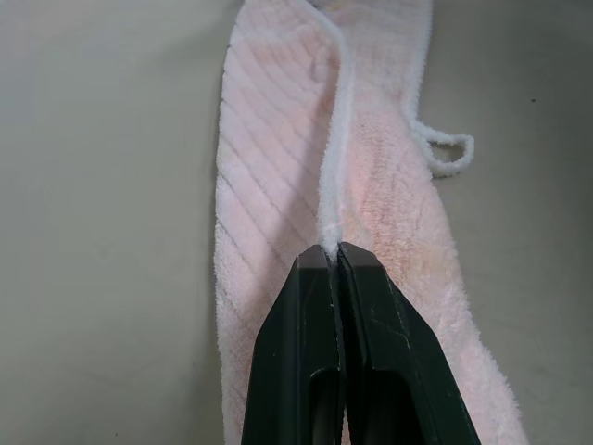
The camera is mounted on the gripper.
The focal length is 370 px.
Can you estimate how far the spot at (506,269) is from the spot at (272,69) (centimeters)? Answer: It's about 17.5 centimeters.
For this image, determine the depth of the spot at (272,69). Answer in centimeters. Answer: 22.9 centimeters from the camera.
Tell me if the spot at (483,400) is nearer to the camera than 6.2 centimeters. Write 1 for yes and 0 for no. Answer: 0
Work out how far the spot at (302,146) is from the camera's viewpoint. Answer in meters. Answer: The depth is 0.171 meters.
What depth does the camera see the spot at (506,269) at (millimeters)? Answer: Its depth is about 137 millimeters.
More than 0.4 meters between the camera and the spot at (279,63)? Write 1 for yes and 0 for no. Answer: 0
